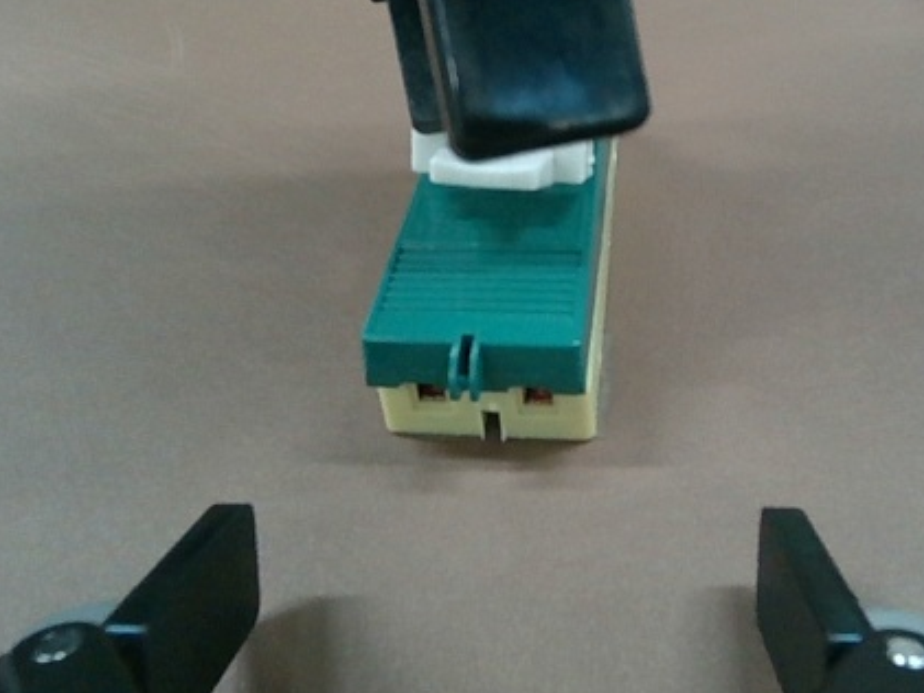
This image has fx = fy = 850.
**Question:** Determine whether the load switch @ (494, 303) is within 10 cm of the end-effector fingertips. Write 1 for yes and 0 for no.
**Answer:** 1

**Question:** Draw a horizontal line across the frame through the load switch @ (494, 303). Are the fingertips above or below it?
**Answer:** below

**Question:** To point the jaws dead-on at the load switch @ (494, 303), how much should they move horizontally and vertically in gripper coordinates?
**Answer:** left: 0.3 cm / up: 4.8 cm

